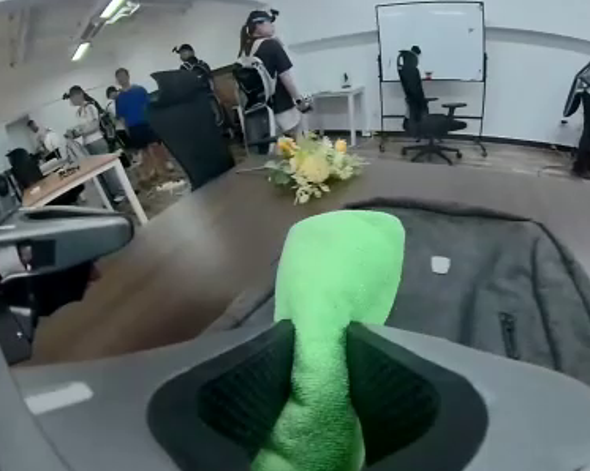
### Is the separation between the surface at 385,101 and the camera under 500 cm? Return JSON.
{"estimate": true}

### Camera-wise, the surface at 388,13 or the surface at 391,166, which is closer? Return JSON.
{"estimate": "surface at 391,166"}

### Please report the distance between the lens and the surface at 510,71. (in cm) Return JSON.
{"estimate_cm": 169}

### Along the viewing direction, how far away is the surface at 380,86? (in cm) Return JSON.
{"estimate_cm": 237}

